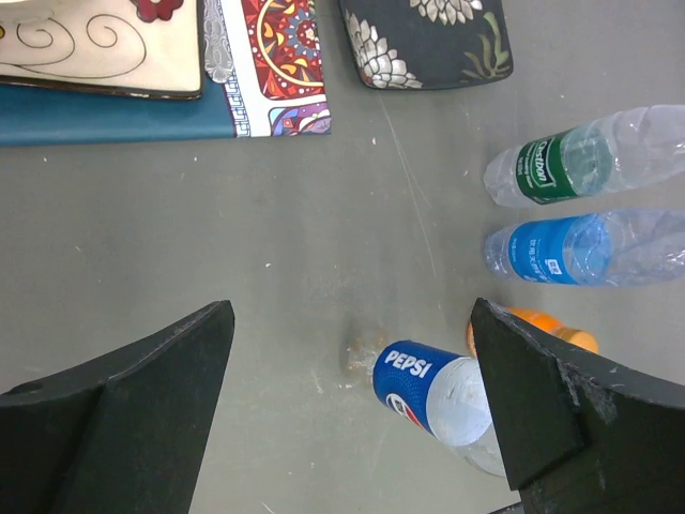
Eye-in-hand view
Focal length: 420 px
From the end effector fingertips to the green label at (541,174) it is 31.0 centimeters.
